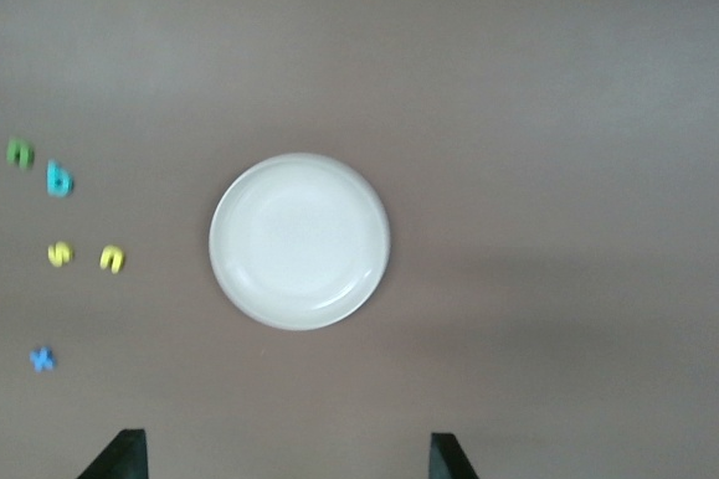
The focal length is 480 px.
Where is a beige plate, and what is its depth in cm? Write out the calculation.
Pixel: (298, 241)
Endpoints: (209, 241), (390, 241)
Span in pixels = 390 - 209 = 181 px
Actual span ≈ 20.4 cm
Distance = focal length * actual span / span in pixels = 480 * 20.4 / 181 = 54.1 cm
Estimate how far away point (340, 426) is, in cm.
62.8
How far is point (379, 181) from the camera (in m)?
0.542
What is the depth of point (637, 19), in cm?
49.3
